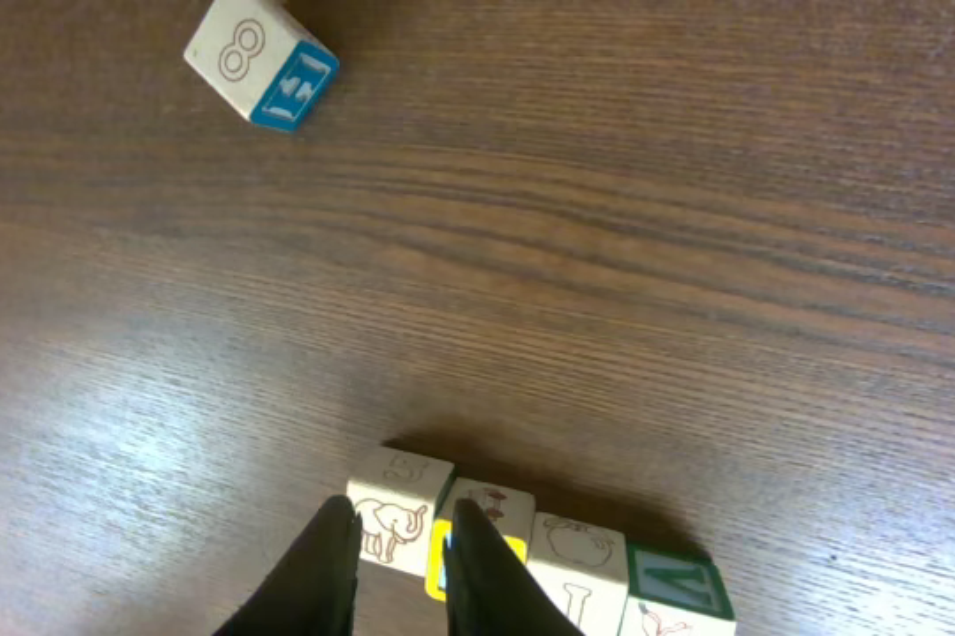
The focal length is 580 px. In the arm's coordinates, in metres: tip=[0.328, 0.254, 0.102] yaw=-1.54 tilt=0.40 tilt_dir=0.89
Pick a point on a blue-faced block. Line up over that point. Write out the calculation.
Blue-faced block: at (262, 62)
Where the gripper would land: (497, 364)
Offset right in the image ≈ -0.069 m
Offset up in the image ≈ 0.096 m
Image right, in the arm's axes = (cos(yaw), sin(yaw)) = (cos(-1.54), sin(-1.54)) = (0.031, -1.000)
Image up, in the arm's axes = (-sin(yaw), cos(yaw)) = (1.000, 0.031)
Move = offset right * image right + offset up * image up = -0.069 * (0.031, -1.000) + 0.096 * (1.000, 0.031) = (0.094, 0.072) m
Goal = tip + move = (0.328, 0.254) + (0.094, 0.072) = (0.422, 0.326) m
Length of the move = sqrt(0.094^2 + 0.072^2) = 0.118 m
Lined up before the move (within 0.02 m)? 0.118 >= 0.02, so no
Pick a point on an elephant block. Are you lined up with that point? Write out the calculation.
Elephant block: at (400, 492)
Where the gripper would land: (497, 364)
Offset right in the image ≈ -0.026 m
Offset up in the image ≈ -0.038 m
Image right, in the arm's axes = (cos(yaw), sin(yaw)) = (cos(-1.54), sin(-1.54)) = (0.031, -1.000)
Image up, in the arm's axes = (-sin(yaw), cos(yaw)) = (1.000, 0.031)
Move = offset right * image right + offset up * image up = -0.026 * (0.031, -1.000) + (-0.038) * (1.000, 0.031) = (-0.039, 0.025) m
Goal = tip + move = (0.328, 0.254) + (-0.039, 0.025) = (0.289, 0.279) m
Length of the move = sqrt((-0.039)^2 + 0.025^2) = 0.046 m
Lined up (within 0.02 m)? 0.046 >= 0.02, so no
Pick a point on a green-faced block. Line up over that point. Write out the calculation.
Green-faced block: at (678, 592)
Where the gripper would land: (497, 364)
Offset right in the image ≈ 0.059 m
Offset up in the image ≈ -0.060 m
Image right, in the arm's axes = (cos(yaw), sin(yaw)) = (cos(-1.54), sin(-1.54)) = (0.031, -1.000)
Image up, in the arm's axes = (-sin(yaw), cos(yaw)) = (1.000, 0.031)
Move = offset right * image right + offset up * image up = 0.059 * (0.031, -1.000) + (-0.060) * (1.000, 0.031) = (-0.058, -0.061) m
Goal = tip + move = (0.328, 0.254) + (-0.058, -0.061) = (0.270, 0.193) m
Length of the move = sqrt((-0.058)^2 + (-0.061)^2) = 0.084 m
Lined up before the move (within 0.02 m)? 0.084 >= 0.02, so no
